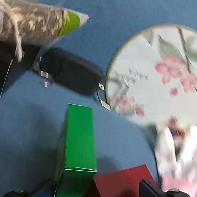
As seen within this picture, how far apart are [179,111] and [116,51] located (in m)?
0.147

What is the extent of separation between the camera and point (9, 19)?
0.548 ft

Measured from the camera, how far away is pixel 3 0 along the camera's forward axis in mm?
160

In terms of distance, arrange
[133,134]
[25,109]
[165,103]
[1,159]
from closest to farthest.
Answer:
[1,159]
[25,109]
[133,134]
[165,103]

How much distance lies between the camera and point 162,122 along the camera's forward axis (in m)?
0.332

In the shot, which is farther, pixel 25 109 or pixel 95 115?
pixel 95 115

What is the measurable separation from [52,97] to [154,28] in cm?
17.1

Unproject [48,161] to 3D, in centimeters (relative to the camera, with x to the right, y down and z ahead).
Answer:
(-4.6, 5.7, 17.3)

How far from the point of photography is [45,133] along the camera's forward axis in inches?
7.77

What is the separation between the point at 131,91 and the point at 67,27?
14.4 centimetres

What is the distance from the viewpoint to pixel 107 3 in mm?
255

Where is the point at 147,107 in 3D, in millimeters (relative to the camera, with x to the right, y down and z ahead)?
(79, 13, 319)

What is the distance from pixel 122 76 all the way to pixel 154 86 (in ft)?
0.174

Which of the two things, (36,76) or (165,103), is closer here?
(36,76)

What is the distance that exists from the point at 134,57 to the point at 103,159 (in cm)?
15.4

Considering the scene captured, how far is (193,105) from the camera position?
31.9 cm

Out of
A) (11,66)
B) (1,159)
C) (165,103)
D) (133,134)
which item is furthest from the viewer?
(165,103)

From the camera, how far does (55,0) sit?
24.2 cm

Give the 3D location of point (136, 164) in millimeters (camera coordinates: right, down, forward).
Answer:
(47, 81, 235)

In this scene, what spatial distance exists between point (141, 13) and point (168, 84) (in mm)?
117

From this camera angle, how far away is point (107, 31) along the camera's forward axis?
0.271 metres

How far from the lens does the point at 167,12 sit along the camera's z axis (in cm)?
26.2

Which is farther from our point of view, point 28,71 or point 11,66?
point 28,71
